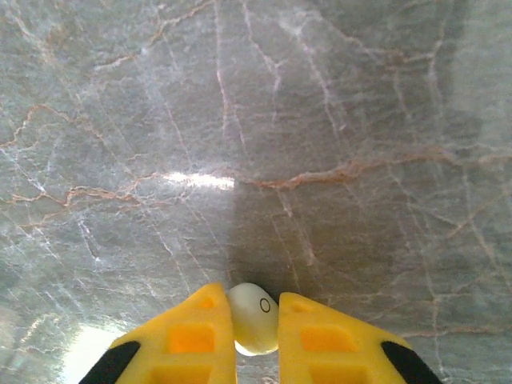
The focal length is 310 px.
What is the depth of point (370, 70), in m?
0.06
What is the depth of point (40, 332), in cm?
16.2
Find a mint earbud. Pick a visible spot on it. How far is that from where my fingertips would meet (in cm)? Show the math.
Where the fingertips would meet: pixel (260, 307), depth ~ 9.3 cm
Mint earbud: pixel (253, 326), depth ~ 8.3 cm
Ahead = object depth - fingertip depth = 8.3 - 9.3 = -1.0 cm
Right of the fingertips ~ -0.2 cm
Down from the fingertips ~ 0.1 cm
Distance = sqrt(ahead**2 + right**2 + down**2) = sqrt((-1.0)**2 + (-0.2)**2 + 0.1**2) = 1.0 cm
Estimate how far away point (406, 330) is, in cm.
8.7
